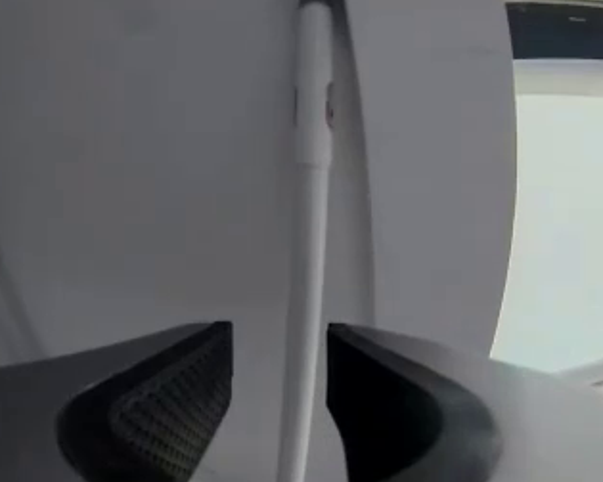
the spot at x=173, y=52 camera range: 17.9 cm
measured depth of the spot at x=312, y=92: 15.5 cm
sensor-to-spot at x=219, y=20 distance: 16.1 cm
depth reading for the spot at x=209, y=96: 19.1 cm
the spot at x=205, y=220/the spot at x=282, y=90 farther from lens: the spot at x=205, y=220
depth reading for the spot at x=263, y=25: 16.2 cm
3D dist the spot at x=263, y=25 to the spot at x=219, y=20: 3.3 cm
